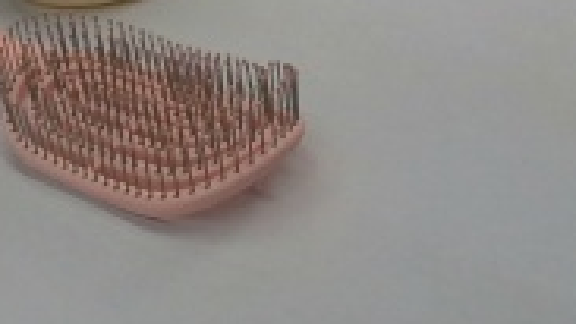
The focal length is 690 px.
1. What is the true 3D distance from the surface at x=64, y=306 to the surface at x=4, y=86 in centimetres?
10.8 cm
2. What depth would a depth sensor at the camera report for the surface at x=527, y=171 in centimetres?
23.6 cm
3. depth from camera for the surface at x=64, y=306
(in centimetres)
18.8 cm
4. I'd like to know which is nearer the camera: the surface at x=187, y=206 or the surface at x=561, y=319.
the surface at x=561, y=319
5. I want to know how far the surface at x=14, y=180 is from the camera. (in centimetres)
23.6 cm
